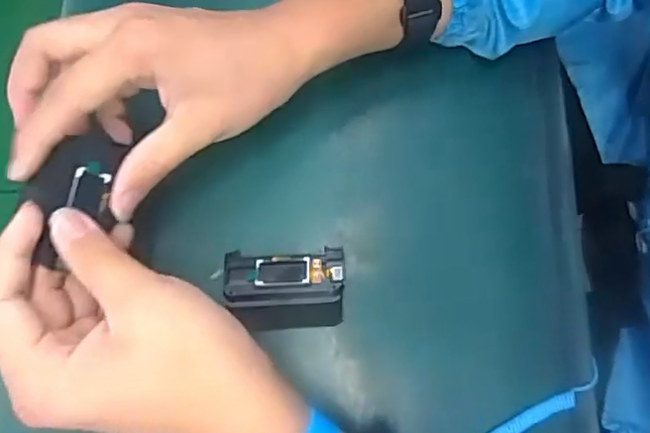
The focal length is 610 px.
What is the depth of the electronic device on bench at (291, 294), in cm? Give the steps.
Opposite edges: (222, 292), (345, 288)
Actual size ≈ 7.4 cm
Size in the image = √((345 - 222)² + (292 - 288)²) = 123 px
Distance = focal length · actual size / size in the image = 610 · 7.4 / 123 = 36.7 cm
